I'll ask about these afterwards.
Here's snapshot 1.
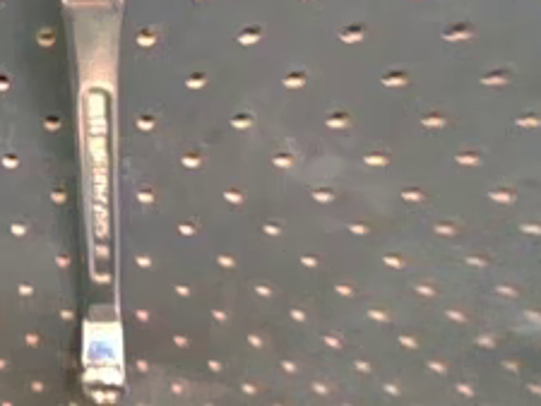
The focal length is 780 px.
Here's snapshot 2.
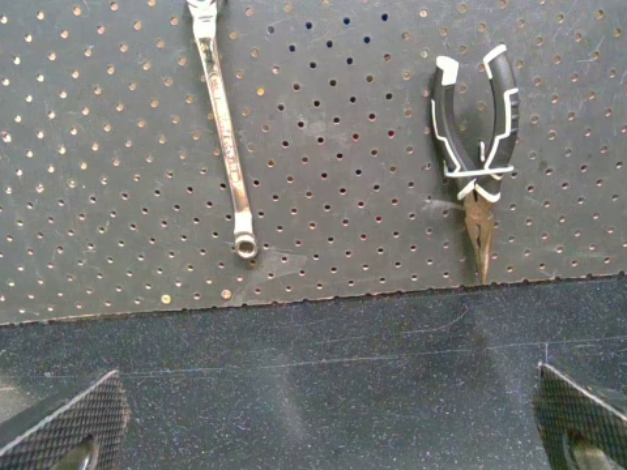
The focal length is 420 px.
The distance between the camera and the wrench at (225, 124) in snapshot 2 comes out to 29.7 centimeters.
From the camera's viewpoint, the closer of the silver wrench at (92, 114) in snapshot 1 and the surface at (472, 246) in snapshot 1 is the silver wrench at (92, 114) in snapshot 1.
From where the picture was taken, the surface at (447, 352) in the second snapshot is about 29.2 centimeters away.
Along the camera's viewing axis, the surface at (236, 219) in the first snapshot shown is 24.1 centimeters out.
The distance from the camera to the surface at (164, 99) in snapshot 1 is 21.0 centimeters.
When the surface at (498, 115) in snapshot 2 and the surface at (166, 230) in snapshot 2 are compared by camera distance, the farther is the surface at (166, 230) in snapshot 2.
